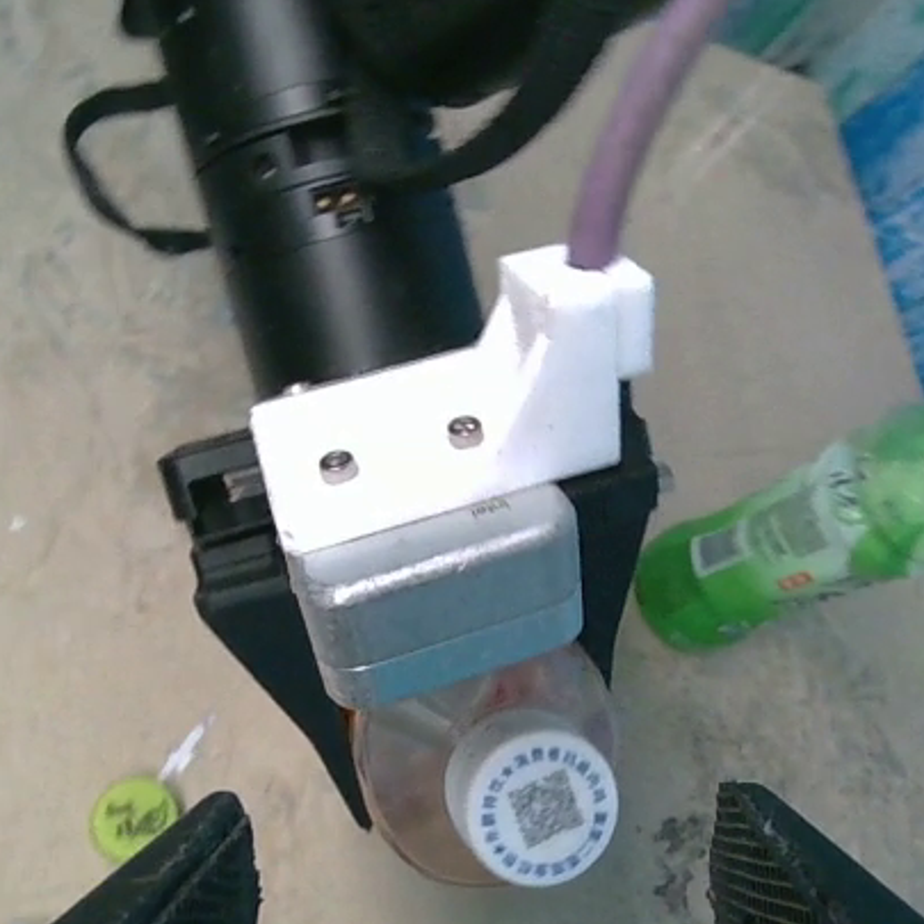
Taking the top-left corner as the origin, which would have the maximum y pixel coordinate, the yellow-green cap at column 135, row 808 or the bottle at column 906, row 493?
the yellow-green cap
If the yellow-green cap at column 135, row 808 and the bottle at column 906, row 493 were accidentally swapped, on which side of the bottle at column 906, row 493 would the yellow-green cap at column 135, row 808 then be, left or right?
right
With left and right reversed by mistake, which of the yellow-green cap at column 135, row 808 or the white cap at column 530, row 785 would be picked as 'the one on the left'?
the white cap
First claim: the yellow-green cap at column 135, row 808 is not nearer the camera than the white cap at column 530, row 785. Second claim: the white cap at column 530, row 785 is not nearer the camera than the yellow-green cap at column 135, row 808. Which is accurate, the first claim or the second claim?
the first claim
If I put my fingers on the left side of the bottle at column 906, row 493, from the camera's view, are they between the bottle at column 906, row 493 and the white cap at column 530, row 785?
yes
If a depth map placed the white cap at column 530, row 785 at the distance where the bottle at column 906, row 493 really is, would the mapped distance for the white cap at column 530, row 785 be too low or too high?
too high
